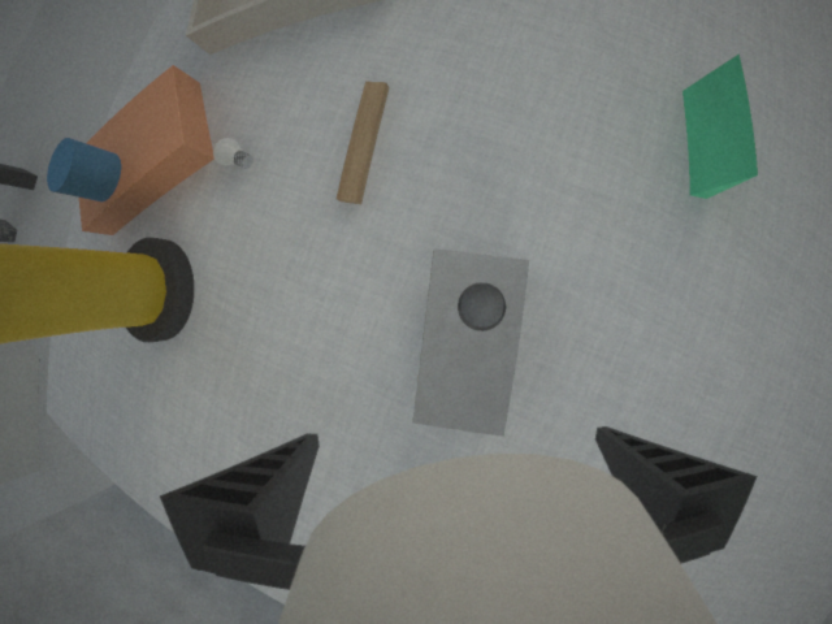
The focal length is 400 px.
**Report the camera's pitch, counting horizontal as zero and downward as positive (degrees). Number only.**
80

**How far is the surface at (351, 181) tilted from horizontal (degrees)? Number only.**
0

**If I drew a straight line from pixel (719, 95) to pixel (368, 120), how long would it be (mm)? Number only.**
243

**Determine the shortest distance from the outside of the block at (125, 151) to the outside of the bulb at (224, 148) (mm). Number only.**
10

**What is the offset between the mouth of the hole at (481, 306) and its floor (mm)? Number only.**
27

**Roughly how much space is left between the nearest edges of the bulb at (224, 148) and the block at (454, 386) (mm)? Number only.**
166

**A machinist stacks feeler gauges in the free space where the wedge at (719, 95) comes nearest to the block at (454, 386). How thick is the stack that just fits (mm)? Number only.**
137

